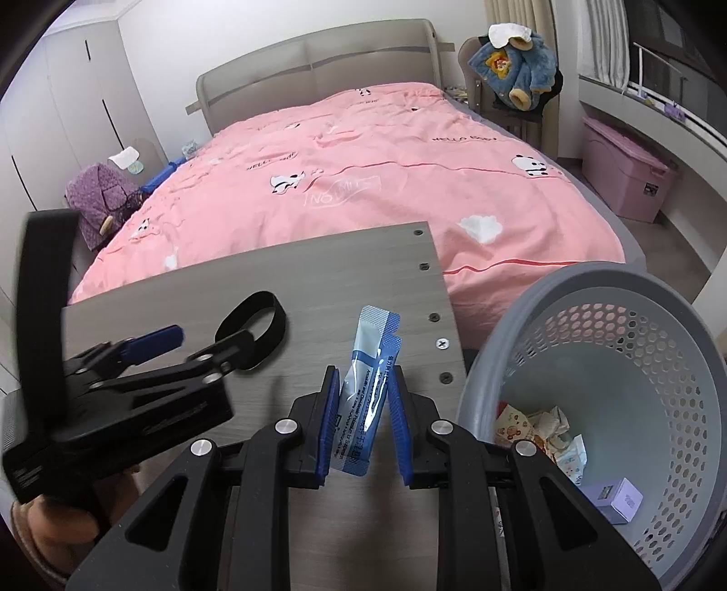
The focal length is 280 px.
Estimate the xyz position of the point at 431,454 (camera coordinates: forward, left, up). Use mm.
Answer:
(70, -19, -43)

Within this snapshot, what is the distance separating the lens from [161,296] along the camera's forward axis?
0.897 ft

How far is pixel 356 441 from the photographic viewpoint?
0.109 meters

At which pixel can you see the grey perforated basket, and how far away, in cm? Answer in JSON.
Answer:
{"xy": [586, 291], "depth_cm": 16.3}

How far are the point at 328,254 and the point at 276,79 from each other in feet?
7.043

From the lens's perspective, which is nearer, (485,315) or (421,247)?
(421,247)

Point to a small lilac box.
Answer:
(623,500)

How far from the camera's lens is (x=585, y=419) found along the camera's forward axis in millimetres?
250

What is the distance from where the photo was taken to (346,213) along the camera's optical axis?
0.418 m

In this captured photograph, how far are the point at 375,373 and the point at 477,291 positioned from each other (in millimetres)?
256

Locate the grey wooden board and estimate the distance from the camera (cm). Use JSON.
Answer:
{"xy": [346, 268], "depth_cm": 23.8}

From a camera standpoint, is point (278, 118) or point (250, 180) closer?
point (250, 180)

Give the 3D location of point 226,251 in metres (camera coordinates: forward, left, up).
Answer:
(0.416, 0.228, 0.088)

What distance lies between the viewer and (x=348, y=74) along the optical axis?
1516mm

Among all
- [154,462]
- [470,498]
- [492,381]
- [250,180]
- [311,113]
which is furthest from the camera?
[311,113]

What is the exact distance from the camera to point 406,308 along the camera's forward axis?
0.201 m

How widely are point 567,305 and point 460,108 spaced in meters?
1.436

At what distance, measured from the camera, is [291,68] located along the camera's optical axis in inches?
57.51

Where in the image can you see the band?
(255,334)

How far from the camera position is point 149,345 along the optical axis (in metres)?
0.160

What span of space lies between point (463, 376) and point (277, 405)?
12.0 cm
